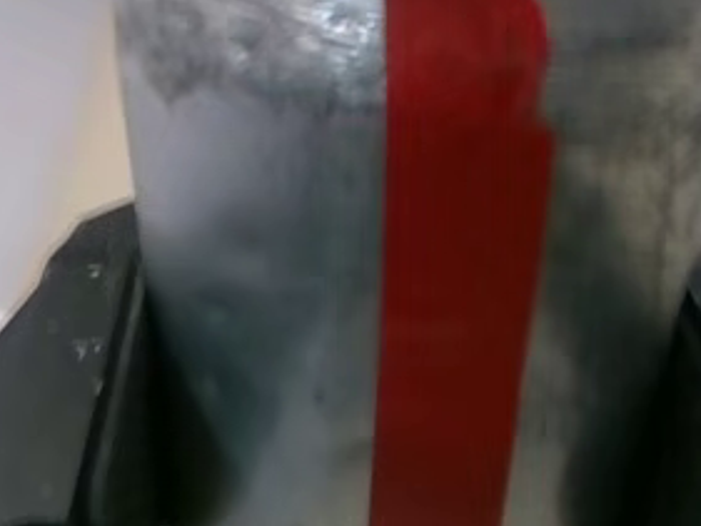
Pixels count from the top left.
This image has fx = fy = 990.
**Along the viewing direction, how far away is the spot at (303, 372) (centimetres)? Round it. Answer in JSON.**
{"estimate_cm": 7}

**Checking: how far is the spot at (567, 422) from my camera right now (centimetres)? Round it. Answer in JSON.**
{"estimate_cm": 7}

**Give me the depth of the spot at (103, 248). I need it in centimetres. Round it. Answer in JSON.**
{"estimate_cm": 8}

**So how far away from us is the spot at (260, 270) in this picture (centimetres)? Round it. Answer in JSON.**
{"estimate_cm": 6}

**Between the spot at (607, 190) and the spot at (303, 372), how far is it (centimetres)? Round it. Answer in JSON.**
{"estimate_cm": 2}

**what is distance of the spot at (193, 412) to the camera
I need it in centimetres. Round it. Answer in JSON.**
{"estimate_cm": 7}

